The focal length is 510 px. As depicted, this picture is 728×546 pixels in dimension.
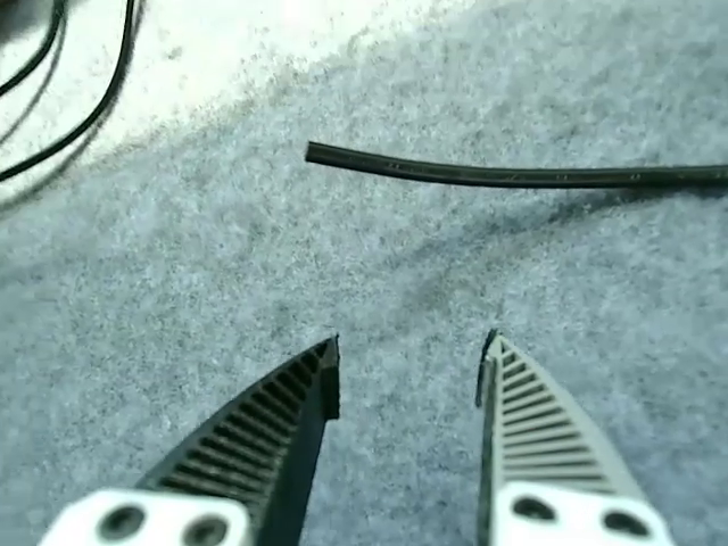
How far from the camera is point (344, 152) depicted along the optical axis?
13.2 cm

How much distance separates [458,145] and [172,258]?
0.354ft

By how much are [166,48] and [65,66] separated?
55mm

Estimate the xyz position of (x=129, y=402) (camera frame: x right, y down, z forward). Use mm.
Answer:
(-83, 46, 183)

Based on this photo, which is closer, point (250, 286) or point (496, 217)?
point (496, 217)

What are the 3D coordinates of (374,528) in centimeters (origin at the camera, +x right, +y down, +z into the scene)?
(0.3, 7.2, 14.5)

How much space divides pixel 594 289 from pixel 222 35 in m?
0.16

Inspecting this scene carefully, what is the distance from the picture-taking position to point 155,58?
0.20 metres

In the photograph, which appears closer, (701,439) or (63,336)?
(701,439)

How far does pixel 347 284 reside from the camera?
0.16m

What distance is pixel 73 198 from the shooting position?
0.685 feet

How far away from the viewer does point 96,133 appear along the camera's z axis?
0.21 m

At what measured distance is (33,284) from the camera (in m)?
0.21

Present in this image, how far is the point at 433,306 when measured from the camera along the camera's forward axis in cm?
15.0

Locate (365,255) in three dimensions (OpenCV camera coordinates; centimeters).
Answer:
(0.1, -0.5, 16.0)

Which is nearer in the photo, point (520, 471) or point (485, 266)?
point (520, 471)

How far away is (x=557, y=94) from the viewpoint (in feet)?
0.48

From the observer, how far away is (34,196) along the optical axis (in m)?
0.22

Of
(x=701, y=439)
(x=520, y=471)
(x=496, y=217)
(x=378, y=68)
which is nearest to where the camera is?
(x=520, y=471)

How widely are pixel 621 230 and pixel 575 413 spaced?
0.06 metres

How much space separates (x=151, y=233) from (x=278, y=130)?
61mm

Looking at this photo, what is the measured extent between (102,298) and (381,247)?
0.11 m

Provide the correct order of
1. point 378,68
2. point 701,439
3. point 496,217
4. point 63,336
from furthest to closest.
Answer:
1. point 63,336
2. point 378,68
3. point 496,217
4. point 701,439
